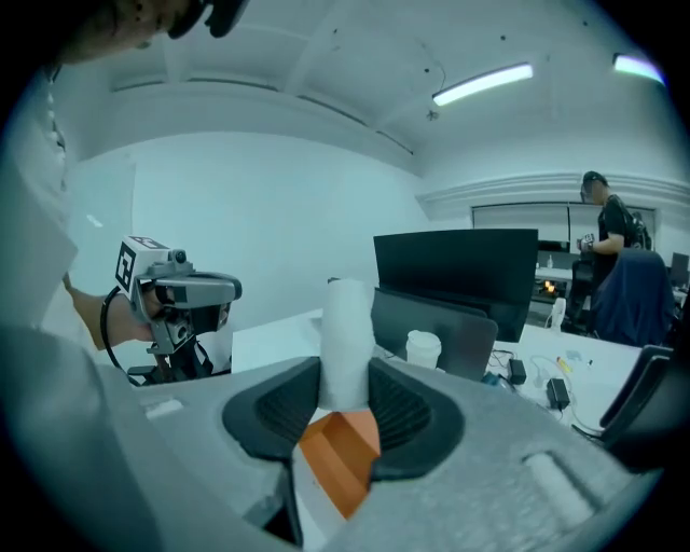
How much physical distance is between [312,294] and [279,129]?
2212 mm

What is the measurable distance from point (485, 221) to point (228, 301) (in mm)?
3960

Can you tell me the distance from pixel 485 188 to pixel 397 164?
1.763 m

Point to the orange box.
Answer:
(342, 458)

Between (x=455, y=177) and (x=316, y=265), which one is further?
(x=455, y=177)

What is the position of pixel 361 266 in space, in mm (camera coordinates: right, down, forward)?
(207, -121, 2282)

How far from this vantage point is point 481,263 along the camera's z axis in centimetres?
43.3

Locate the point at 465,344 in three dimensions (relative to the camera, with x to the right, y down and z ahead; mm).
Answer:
(316, 185, 359)

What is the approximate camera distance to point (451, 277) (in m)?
0.530

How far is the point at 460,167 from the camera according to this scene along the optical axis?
244.9cm

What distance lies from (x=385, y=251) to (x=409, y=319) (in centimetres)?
34.0

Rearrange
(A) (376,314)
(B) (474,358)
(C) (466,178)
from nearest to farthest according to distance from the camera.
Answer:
(B) (474,358), (A) (376,314), (C) (466,178)

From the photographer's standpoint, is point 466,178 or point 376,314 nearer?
point 376,314

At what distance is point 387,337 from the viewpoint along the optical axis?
621 mm

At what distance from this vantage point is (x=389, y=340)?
61.2 centimetres

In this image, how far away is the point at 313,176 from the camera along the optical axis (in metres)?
1.747

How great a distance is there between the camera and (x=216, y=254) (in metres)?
1.270

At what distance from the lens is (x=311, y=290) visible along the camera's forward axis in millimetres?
1867
